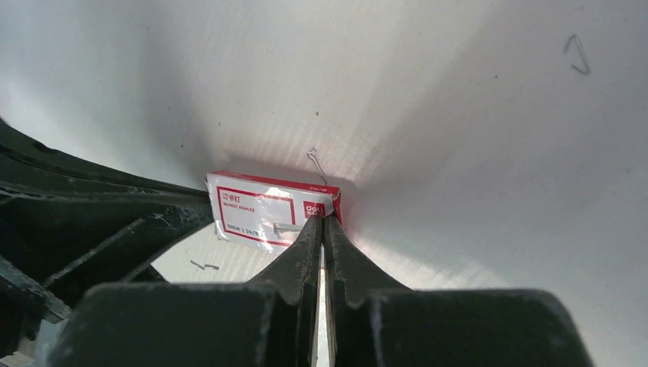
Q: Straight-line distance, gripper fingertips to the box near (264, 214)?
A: Looks like 3 centimeters.
